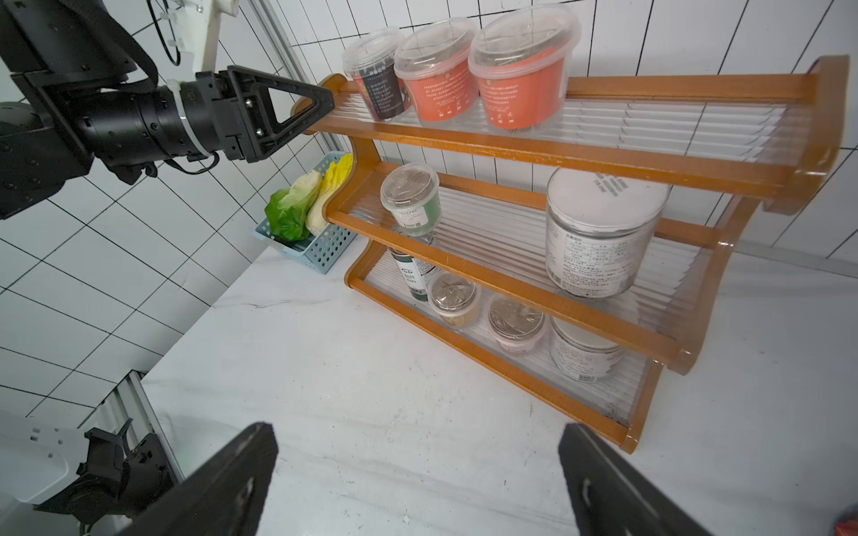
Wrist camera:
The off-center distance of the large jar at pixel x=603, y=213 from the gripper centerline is 5.5 inches to the right.
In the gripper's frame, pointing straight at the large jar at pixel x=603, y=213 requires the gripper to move up.
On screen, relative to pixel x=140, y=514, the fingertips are higher.
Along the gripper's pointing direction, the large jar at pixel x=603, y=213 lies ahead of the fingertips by 6.3 inches.
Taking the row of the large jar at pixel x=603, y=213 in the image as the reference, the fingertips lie below it.
